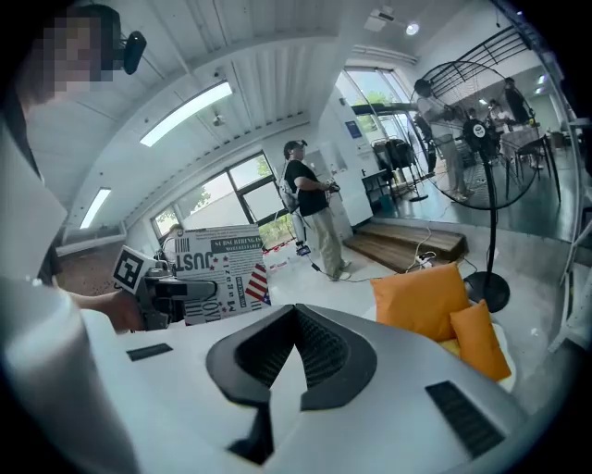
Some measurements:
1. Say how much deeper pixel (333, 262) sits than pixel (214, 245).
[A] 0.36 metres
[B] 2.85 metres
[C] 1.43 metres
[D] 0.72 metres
[C]
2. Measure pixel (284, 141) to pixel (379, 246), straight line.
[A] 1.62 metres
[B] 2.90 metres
[B]
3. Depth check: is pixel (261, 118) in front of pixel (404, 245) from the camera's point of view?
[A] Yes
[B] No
[B]
